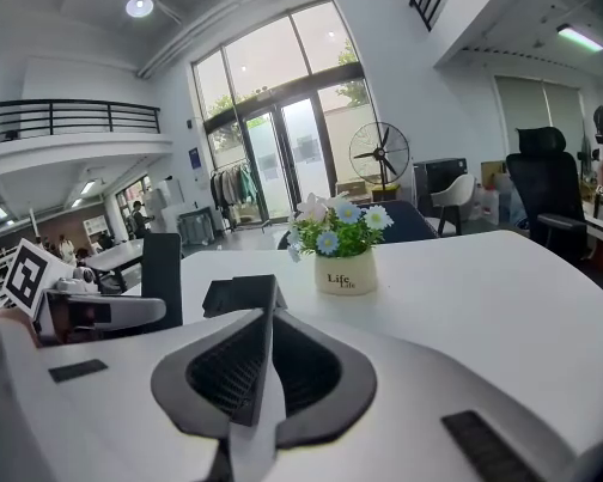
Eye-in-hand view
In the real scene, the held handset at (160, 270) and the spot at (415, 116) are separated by 3.48 meters, point to point.
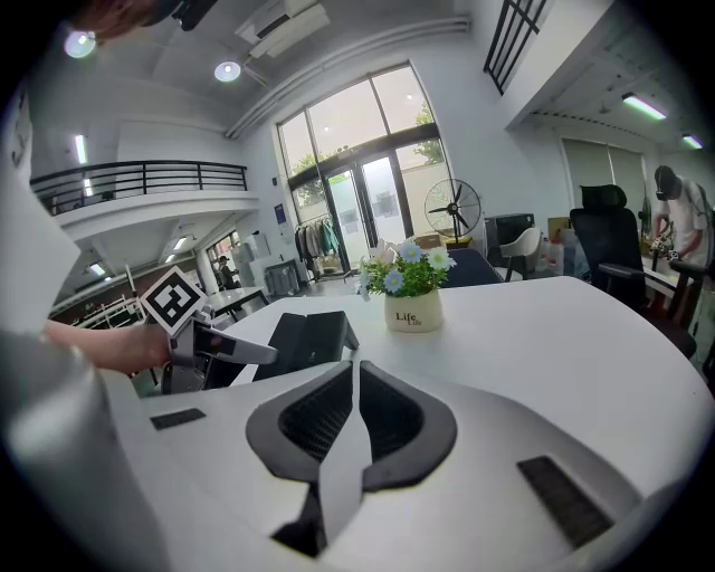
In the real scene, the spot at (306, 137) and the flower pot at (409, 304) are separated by 4.64 meters, point to point.
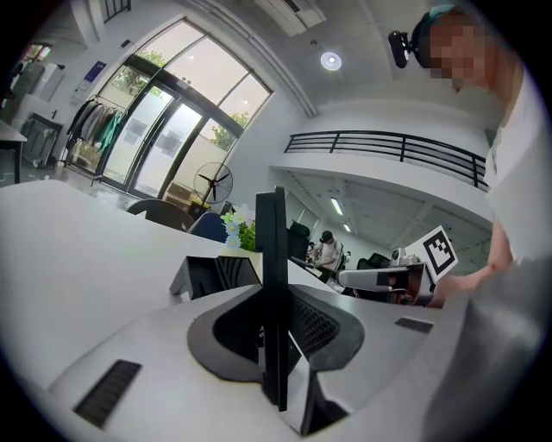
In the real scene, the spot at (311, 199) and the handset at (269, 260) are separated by 5.67 meters, point to point.
